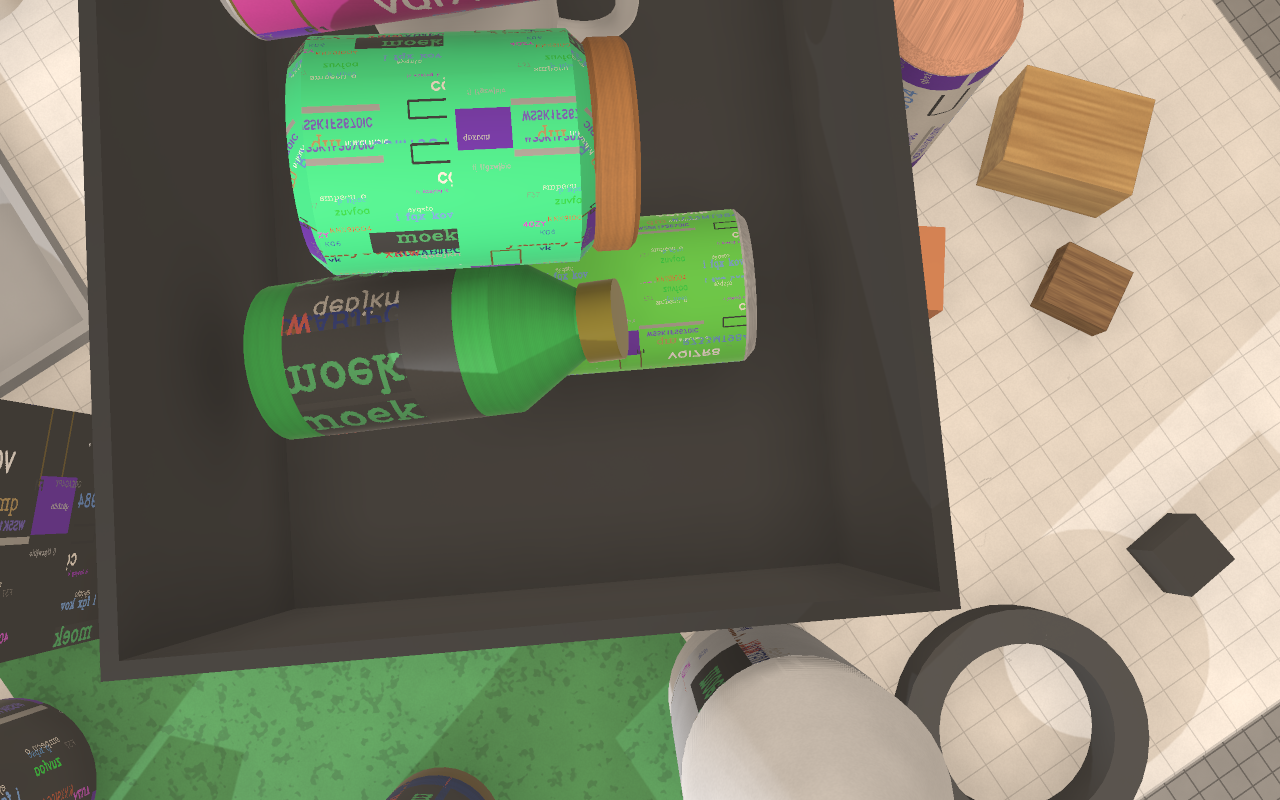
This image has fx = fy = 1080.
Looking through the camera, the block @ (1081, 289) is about 0.493m away.
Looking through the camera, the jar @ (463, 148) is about 0.335m away.
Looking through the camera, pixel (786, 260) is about 0.507m away.
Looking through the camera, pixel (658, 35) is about 0.518m away.
